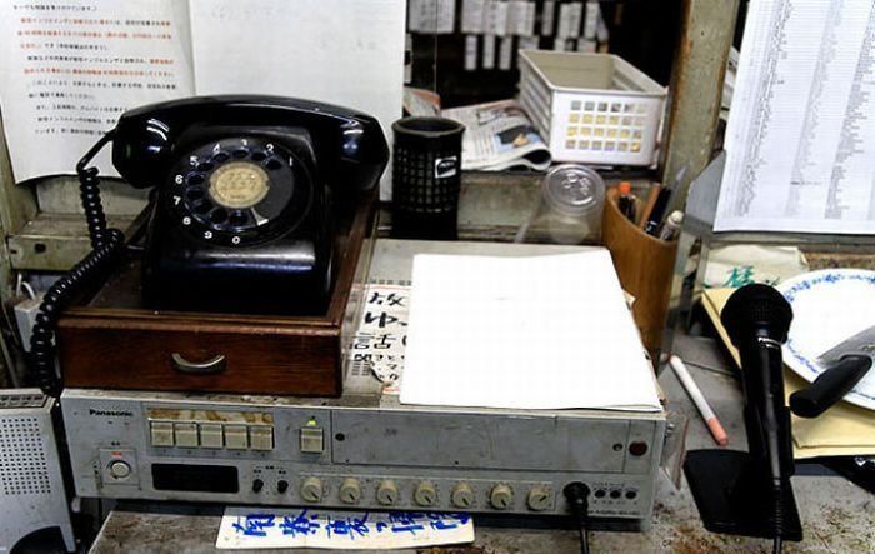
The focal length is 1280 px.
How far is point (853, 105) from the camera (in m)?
1.169
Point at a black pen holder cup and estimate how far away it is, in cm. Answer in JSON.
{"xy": [426, 178], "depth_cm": 116.3}
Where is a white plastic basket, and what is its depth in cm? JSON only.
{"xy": [591, 106], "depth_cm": 122.9}
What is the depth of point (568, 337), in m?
1.001
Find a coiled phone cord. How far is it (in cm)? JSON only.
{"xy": [74, 277], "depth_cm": 95.7}
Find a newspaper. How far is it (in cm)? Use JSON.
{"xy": [499, 138], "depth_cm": 129.7}
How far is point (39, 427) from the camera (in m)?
1.015
